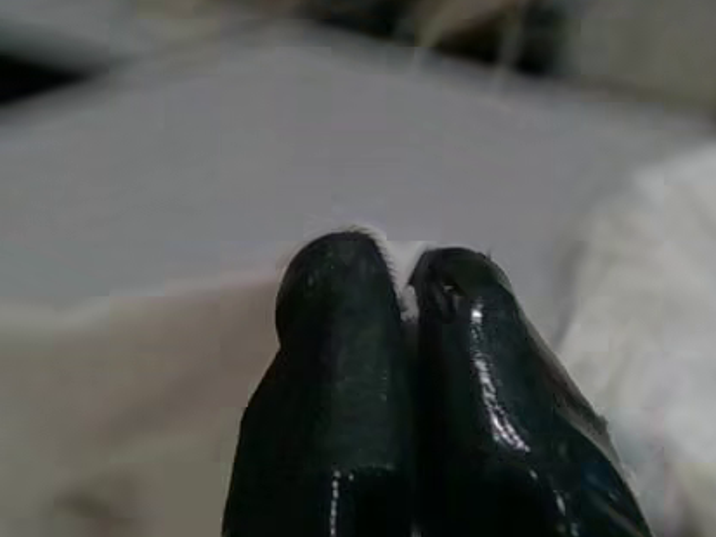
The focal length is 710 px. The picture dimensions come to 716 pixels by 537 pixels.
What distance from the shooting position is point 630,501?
0.210 ft

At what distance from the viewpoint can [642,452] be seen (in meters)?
0.26

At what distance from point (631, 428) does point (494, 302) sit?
0.22 metres

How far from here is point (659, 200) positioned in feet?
1.37

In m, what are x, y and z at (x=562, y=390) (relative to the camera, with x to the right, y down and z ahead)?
(0.019, 0.012, 0.069)

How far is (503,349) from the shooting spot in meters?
0.07

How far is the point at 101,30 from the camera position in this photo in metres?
0.81

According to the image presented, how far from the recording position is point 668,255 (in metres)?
0.38

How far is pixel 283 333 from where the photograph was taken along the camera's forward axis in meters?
0.08

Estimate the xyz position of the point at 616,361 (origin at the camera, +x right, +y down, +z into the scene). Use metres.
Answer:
(0.109, 0.039, 0.306)

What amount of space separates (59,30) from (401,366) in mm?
859

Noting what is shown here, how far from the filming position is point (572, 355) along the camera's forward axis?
31.4cm

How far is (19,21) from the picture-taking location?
2.677ft

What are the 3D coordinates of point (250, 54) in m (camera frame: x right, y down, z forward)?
(-0.125, -0.245, 0.790)
